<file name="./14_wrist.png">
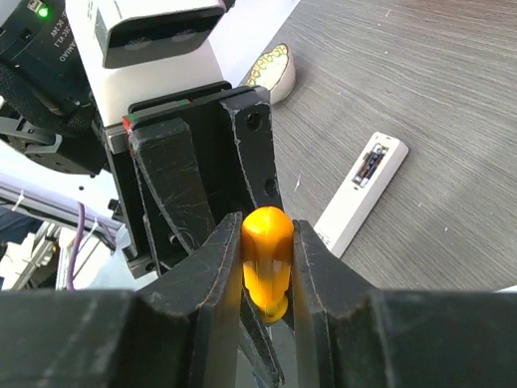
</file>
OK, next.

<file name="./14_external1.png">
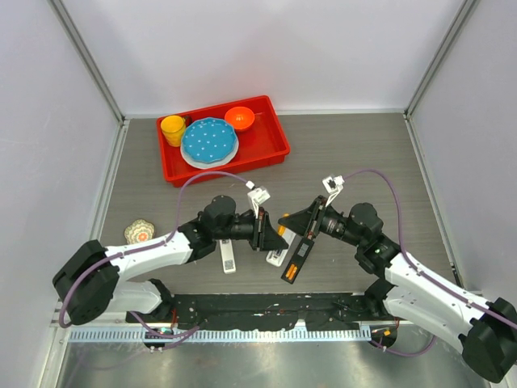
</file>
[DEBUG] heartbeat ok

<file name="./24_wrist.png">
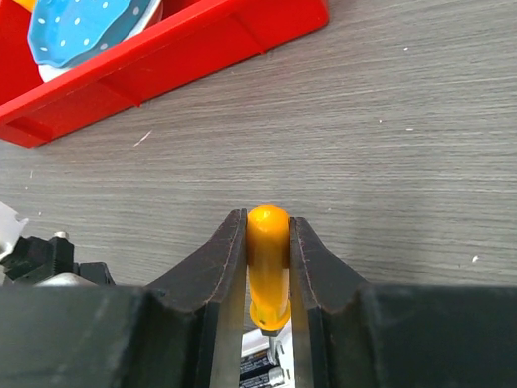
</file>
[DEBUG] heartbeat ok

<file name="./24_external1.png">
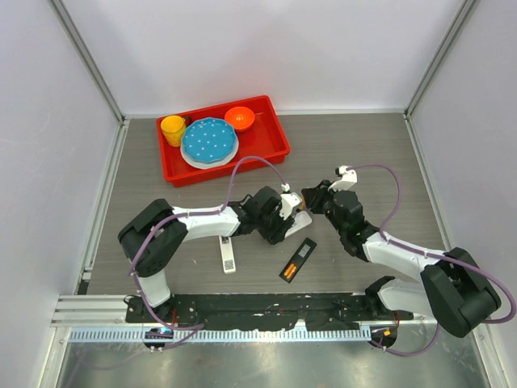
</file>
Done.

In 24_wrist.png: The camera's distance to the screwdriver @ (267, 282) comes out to 14 centimetres.
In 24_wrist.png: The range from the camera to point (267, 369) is 23 centimetres.
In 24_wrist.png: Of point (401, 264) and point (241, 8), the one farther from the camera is point (241, 8).
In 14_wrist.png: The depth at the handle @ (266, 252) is 13 centimetres.
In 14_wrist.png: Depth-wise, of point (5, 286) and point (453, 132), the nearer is point (453, 132).
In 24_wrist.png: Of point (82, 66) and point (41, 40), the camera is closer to point (82, 66).
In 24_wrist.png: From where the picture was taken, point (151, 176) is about 36 centimetres away.
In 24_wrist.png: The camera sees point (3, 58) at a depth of 48 centimetres.
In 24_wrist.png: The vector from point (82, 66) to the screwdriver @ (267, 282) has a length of 29 centimetres.
